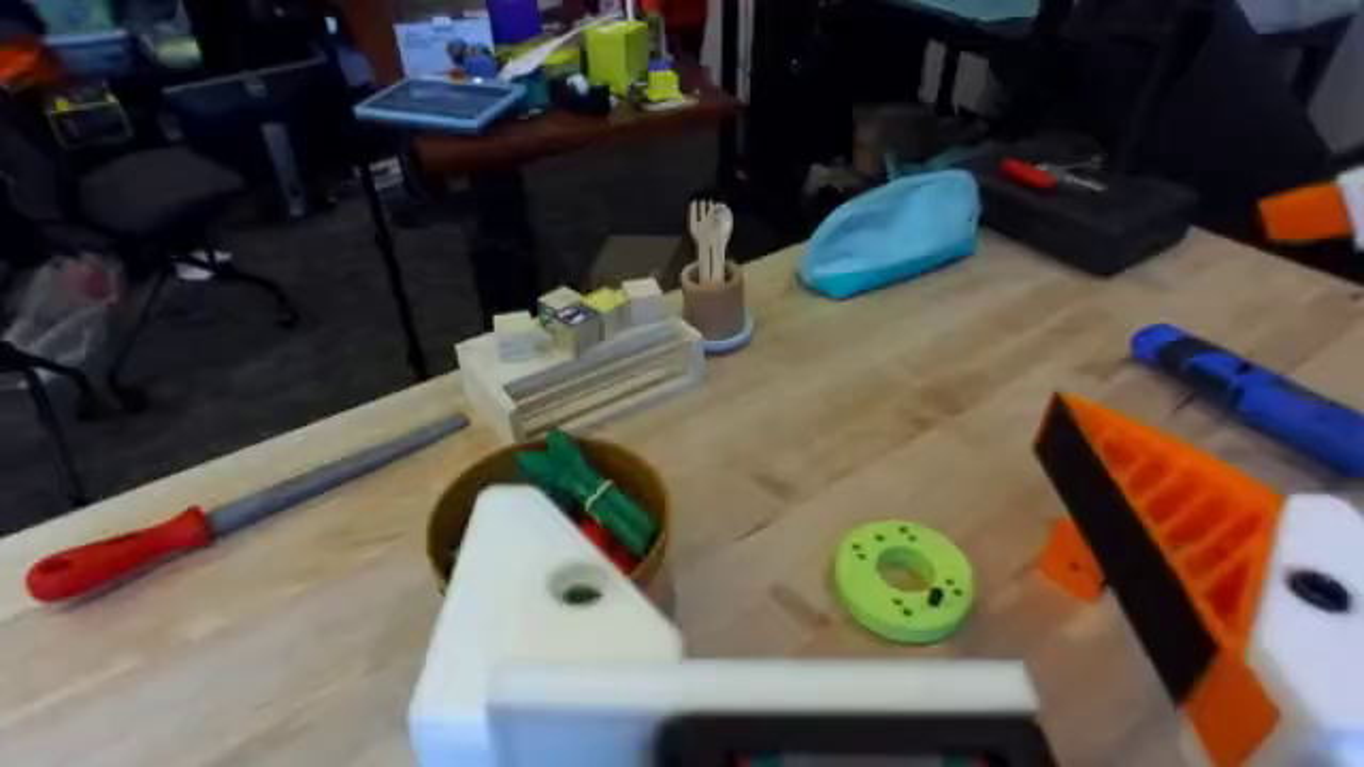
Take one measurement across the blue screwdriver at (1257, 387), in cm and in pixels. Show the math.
True size ≈ 4.6 cm
Edge pixels: (1241, 420), (1267, 368)
Size in the image = √((1267 − 1241)² + (420 − 368)²) = 58 px
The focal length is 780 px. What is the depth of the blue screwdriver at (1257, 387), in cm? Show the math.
Distance from the camera = focal length × true size / size in the image = 780 × 4.6 / 58 = 61.9 cm
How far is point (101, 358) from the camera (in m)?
2.245
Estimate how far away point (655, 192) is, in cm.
305.3
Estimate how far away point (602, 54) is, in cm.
162.4
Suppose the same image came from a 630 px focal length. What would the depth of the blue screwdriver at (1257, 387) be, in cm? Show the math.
Distance from the camera = focal length × true size / size in the image = 630 × 4.6 / 58 = 50.0 cm
